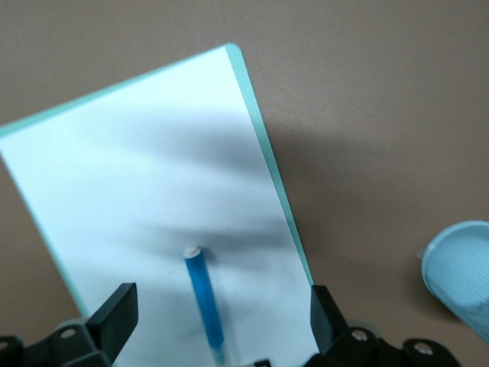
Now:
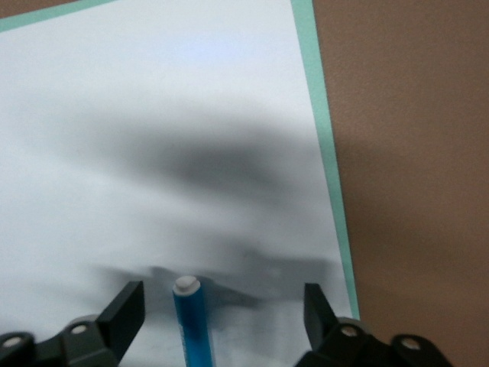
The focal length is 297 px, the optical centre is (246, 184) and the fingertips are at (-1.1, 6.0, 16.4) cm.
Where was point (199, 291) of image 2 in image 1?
[199, 254]
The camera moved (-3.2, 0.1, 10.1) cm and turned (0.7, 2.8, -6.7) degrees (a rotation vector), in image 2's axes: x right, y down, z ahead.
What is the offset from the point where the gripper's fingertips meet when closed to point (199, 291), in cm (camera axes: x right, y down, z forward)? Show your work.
Same point in image 1: (199, 254)
Lens distortion: small
With the camera's turn undone = (199, 254) rotated by (-0.7, -2.8, 6.7) degrees = (176, 252)
Shift in y = 252 − 291 = -39 px
Pixels from centre = 252 − 184 = 68 px
Depth = (focal length × move down − pixels from centre × move ahead) ÷ shift = (297 × 0.1 − 68 × 10.1) ÷ (-39) = (29.7 − 686.8) ÷ (-39) = -657.1 ÷ (-39) = 16.8 cm
Right of the camera = (x − centre x) × depth ÷ focal length = (199 − 246) × 16.8 ÷ 297 = -2.7 cm
Down from the camera = (y − centre y) × depth ÷ focal length = (291 − 184) × 16.8 ÷ 297 = 6.1 cm
Offset = (right, down, depth) − fingertips = (-2.7, 6.1, 16.8) − (-1.1, 6.0, 16.4) = (-1.6, 0.1, 0.4) cm
Would closing now pinch that exact spot? yes
